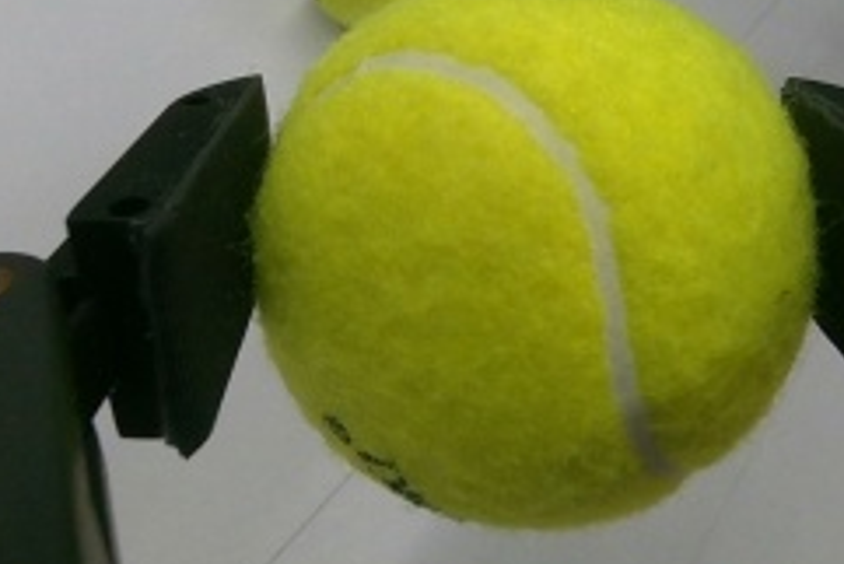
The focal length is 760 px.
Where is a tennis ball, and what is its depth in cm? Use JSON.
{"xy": [530, 215], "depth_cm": 7.6}
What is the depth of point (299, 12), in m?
0.327
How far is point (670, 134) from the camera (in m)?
0.078
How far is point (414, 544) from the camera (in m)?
0.210
